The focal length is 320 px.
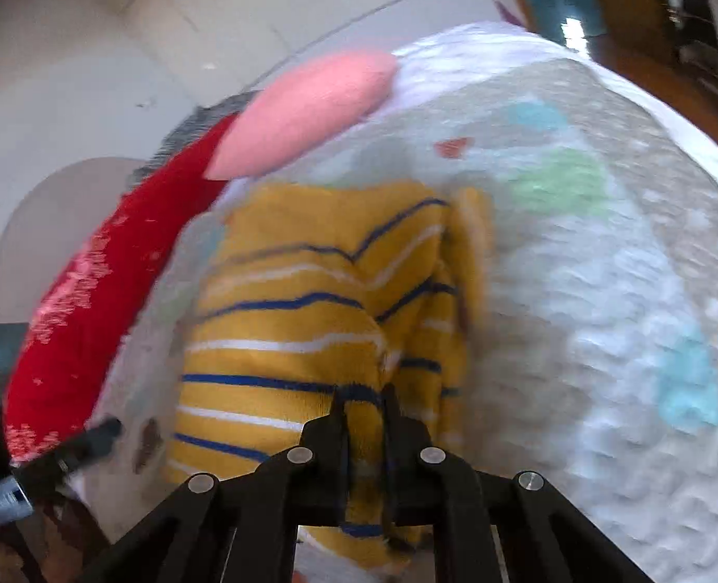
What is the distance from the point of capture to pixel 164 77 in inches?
65.98

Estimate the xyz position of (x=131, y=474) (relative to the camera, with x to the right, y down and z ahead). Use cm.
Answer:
(-26.2, 20.5, 25.2)

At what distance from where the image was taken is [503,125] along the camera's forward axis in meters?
0.288

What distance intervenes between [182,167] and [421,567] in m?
0.971

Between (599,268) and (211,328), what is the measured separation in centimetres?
22.0

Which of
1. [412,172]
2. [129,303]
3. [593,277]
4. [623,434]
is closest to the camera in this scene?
[623,434]

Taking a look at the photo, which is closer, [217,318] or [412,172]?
[217,318]

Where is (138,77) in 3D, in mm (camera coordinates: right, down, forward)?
(-1559, -1548, 1485)

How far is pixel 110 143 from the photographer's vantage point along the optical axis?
1353mm

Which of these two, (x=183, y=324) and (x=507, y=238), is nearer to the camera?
(x=507, y=238)

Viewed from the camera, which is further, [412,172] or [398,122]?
[398,122]

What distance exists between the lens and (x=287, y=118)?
518 millimetres

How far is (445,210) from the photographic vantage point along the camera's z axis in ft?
0.654

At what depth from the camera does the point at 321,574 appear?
0.118 meters

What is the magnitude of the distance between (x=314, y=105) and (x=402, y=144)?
0.751 feet

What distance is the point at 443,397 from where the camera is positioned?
14.5 cm

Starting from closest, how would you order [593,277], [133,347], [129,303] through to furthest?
[593,277], [133,347], [129,303]

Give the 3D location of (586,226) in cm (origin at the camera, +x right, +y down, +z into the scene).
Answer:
(14.4, -4.3, 16.4)

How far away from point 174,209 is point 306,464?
79.6 centimetres

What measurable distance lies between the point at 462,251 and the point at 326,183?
0.279 m

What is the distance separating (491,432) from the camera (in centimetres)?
13.0

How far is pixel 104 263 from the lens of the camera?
20.83 inches

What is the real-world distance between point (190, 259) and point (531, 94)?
2.086ft
